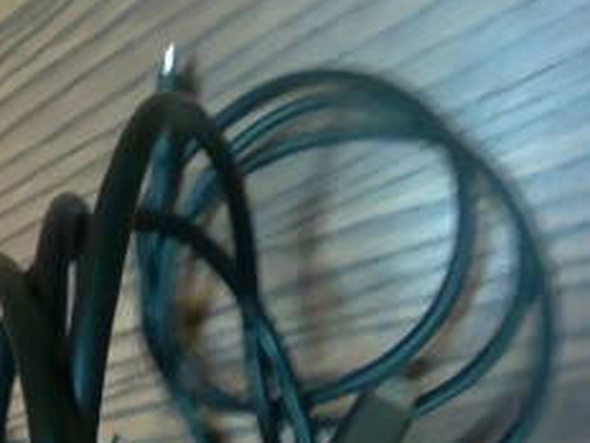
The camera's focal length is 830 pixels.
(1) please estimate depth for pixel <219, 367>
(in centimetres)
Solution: 22.7 centimeters
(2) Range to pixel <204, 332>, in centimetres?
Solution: 22.8 centimeters
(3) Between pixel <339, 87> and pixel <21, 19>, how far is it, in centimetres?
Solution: 10.3 centimeters
